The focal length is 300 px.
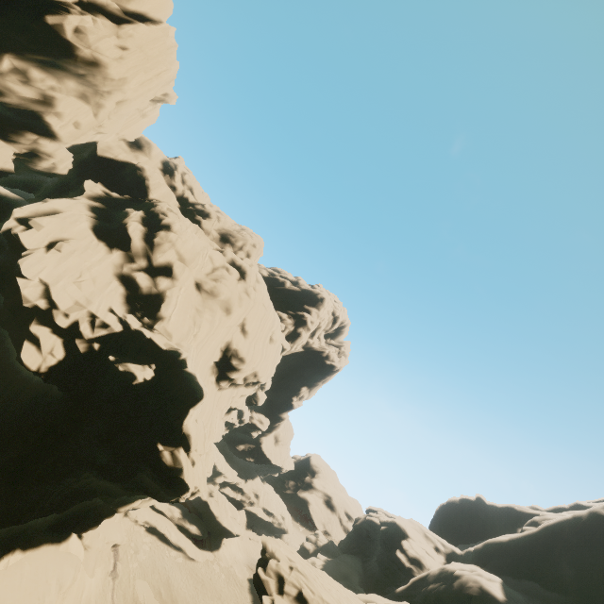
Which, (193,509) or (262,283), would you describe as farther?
(193,509)

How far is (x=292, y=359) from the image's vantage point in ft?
193

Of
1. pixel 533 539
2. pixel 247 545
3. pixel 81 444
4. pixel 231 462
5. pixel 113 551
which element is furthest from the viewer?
pixel 231 462

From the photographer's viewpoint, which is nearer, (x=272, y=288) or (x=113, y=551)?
(x=113, y=551)

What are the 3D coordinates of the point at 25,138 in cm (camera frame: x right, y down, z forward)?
(-2418, -1429, 2636)

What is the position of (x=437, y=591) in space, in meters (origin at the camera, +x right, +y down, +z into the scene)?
(15.06, 32.18, 33.59)

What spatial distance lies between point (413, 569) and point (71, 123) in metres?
64.2

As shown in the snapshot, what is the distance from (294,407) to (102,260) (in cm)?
5132

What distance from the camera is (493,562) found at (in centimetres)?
3947

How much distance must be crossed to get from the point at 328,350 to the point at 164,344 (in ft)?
143

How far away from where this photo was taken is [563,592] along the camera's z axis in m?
35.4

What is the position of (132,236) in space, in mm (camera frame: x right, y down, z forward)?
(-14637, -5667, 26094)

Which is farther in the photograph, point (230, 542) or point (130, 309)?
point (230, 542)

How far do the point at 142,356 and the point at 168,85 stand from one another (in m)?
30.9

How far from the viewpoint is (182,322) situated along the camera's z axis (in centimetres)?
2286

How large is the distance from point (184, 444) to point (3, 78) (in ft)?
95.7

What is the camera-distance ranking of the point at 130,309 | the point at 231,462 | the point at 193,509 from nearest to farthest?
the point at 130,309 < the point at 193,509 < the point at 231,462

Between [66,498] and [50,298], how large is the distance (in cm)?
1304

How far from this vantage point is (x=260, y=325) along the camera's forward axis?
110 feet

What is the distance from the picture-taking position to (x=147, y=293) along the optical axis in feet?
77.7

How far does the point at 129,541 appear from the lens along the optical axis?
36531 millimetres

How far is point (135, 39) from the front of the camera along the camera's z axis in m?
22.8

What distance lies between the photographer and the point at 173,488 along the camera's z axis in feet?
55.4
